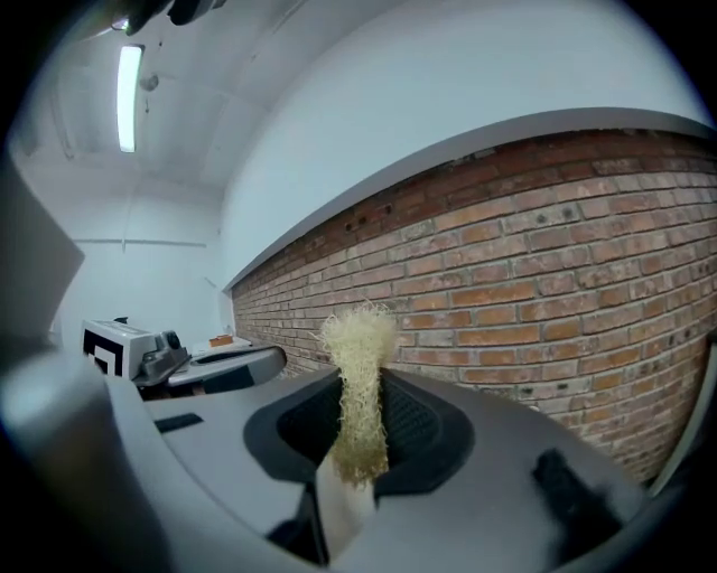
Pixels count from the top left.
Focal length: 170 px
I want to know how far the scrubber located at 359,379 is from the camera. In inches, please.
Maybe 3.5 inches.
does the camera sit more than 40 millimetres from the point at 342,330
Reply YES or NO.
YES
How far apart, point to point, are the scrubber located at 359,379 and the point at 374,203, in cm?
Roughly 67.1 centimetres.
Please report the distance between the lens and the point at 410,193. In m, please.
0.540 metres or so.
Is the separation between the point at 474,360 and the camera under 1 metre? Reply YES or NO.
YES
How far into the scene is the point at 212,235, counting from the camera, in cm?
210.2 centimetres.
